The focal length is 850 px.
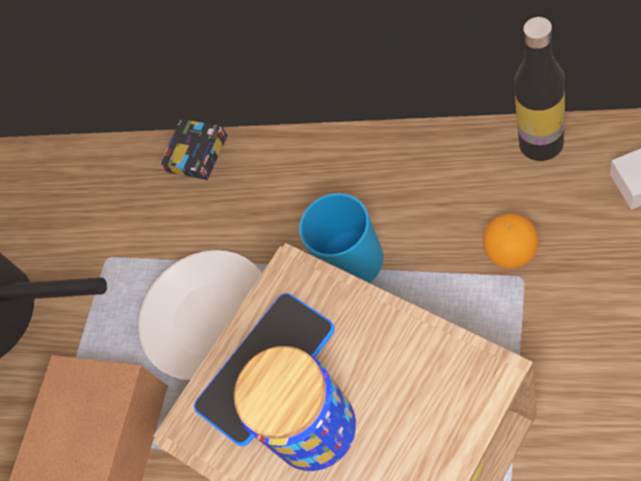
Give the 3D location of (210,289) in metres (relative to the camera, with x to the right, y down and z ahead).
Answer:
(-0.148, 0.066, 1.154)

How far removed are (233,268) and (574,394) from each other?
1.535 feet

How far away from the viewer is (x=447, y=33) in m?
2.21

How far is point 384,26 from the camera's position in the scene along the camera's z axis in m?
2.27

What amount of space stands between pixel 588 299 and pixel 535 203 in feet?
0.49

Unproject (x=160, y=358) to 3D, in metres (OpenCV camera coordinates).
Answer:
(-0.206, 0.152, 1.107)

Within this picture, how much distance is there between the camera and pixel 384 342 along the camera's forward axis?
86.0 centimetres

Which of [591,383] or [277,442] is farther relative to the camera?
[591,383]

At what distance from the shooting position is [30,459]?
1014 millimetres

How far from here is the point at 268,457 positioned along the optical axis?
836mm

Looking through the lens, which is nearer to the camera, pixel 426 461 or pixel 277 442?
pixel 277 442

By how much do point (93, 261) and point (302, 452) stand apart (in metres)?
0.59

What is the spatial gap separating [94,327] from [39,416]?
169 mm

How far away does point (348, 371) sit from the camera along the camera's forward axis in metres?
0.86

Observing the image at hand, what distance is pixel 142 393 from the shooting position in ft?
3.43

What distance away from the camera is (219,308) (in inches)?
44.74
